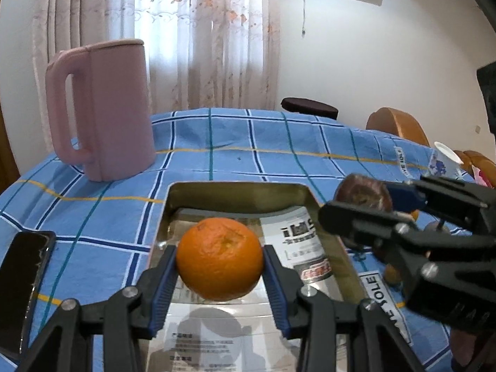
[request] Would the gripper, opening to 1 inch, be too small for the orange @ <219, 258>? Answer yes or no.
[reply] Yes.
[request] Would you say the orange @ <219, 258> is farther from the viewer than the shiny metal tray @ <236, 187>, or closer to the viewer?
[reply] Closer.
[request] Tell me whether the orange @ <219, 258> needs to go down or up in the image to reach the shiny metal tray @ <236, 187>.
[reply] Up.
